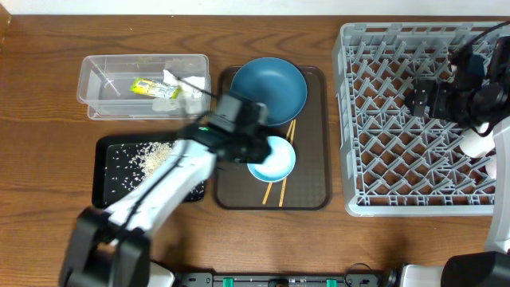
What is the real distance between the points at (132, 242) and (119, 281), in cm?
5.1
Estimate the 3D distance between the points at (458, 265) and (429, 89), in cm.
31.3
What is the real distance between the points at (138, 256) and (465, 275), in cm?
38.7
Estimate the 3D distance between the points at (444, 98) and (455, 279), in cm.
30.9
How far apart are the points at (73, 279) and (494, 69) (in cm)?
64.8
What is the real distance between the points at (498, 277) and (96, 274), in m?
0.46
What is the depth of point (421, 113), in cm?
65.2
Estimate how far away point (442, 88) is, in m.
0.62
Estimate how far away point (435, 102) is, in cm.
62.4
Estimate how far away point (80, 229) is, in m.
0.42
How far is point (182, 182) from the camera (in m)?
0.51
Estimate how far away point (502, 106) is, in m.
0.48
